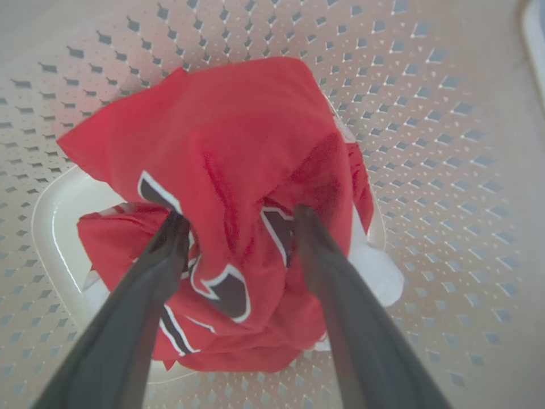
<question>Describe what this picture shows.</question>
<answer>The view looks down into a pale container with many small holes in its walls. A crumpled red cloth with dark and white markings lies at the bottom. Two blurry dark gripper fingers reach in from the lower edge.</answer>
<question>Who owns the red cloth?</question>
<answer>The photo can't tell that.</answer>
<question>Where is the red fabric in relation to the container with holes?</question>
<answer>The red fabric is lying inside the container, at the bottom.</answer>
<question>Estimate the camera's range to the point at x=436, y=24. [inches] Use a full sentence.</question>
<answer>The image puts the point at x=436, y=24 at a depth of 4.3 inches.</answer>
<question>From the camera, how far is the point at x=481, y=313 in inches? Use a full sentence.</question>
<answer>The z-distance from the camera to the point at x=481, y=313 is 5.8 inches.</answer>
